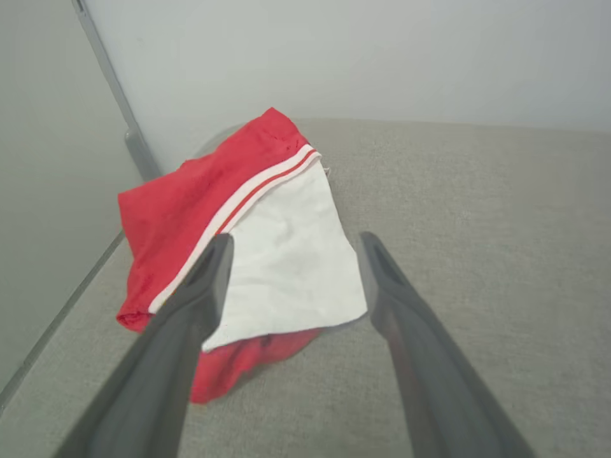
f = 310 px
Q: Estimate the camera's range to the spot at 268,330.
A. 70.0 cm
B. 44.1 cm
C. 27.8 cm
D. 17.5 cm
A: D. 17.5 cm
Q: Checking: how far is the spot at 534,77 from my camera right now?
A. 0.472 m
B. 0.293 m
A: A. 0.472 m
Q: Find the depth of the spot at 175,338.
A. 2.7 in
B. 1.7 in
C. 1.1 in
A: A. 2.7 in
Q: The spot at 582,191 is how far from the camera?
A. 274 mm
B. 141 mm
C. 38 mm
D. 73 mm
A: A. 274 mm
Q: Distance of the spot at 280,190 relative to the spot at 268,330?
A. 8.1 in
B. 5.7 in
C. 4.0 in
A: C. 4.0 in
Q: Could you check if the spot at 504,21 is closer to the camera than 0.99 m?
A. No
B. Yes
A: B. Yes
